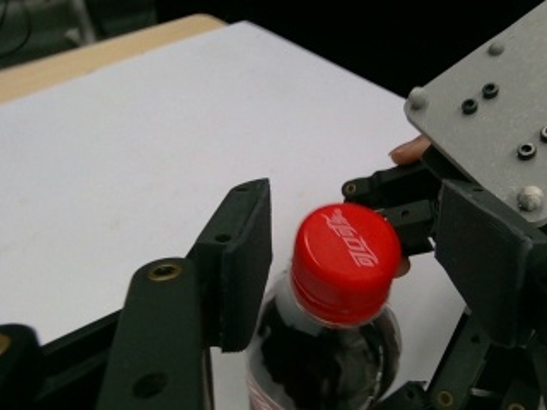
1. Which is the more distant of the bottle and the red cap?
bottle
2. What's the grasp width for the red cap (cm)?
2.8
